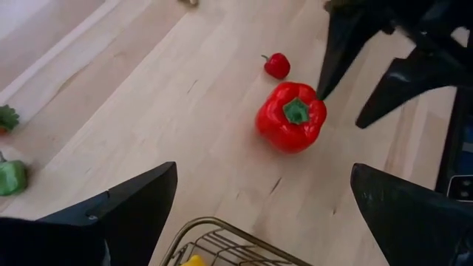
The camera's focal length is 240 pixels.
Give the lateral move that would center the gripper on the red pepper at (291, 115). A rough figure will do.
right by 2 inches
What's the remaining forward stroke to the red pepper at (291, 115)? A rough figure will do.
6 inches
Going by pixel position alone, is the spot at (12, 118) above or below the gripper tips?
above
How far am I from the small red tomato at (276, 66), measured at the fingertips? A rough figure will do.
10 inches
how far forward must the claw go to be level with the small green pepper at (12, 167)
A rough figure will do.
4 inches
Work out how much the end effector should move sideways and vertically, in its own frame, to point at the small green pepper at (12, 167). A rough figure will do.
left by 9 inches, down by 2 inches
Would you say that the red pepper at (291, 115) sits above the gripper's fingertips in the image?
yes
